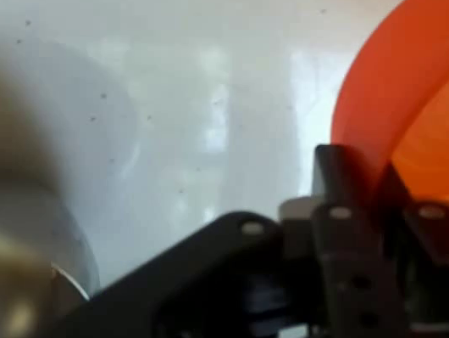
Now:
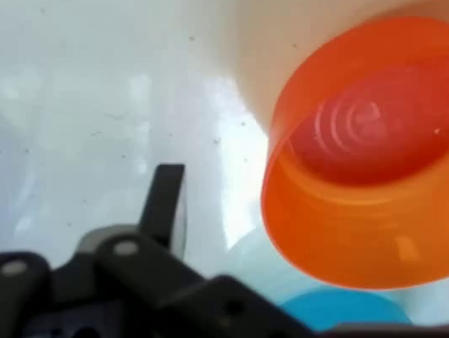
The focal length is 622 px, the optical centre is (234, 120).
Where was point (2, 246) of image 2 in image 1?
[118, 208]
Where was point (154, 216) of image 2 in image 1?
[331, 183]
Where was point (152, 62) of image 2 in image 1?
[280, 30]
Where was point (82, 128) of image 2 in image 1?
[204, 95]
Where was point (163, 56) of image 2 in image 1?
[291, 24]
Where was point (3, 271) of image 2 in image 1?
on the gripper
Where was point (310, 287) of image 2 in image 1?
hidden
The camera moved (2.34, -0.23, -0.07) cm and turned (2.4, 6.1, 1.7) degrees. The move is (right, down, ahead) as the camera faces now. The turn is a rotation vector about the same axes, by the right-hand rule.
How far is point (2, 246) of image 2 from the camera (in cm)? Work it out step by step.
In image 1: (118, 208)
Lens distortion: small
Corrected for the turn = (118, 208) rotated by (-2.4, -6.1, -1.7) degrees = (50, 242)
Parallax in x = 50 - 2 = 48 px
Pixels from centre = 50 - 234 = -184 px
Depth = (focal length * move right - pixels from centre * move ahead) / parallax = (622 * 2.34 - (-184) * (-0.07)) / 48 = (1455.48 - 12.88) / 48 = 1442.6 / 48 = 30.1 cm
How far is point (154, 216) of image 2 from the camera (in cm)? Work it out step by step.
In image 1: (331, 183)
Lens distortion: small
Corrected for the turn = (331, 183) rotated by (-2.4, -6.1, -1.7) degrees = (267, 207)
Parallax in x = 267 - 154 = 113 px
Pixels from centre = 267 - 234 = 33 px
Depth = (focal length * move right - pixels from centre * move ahead) / parallax = (622 * 2.34 - 33 * (-0.07)) / 113 = (1455.48 - (-2.31)) / 113 = 1457.79 / 113 = 12.9 cm
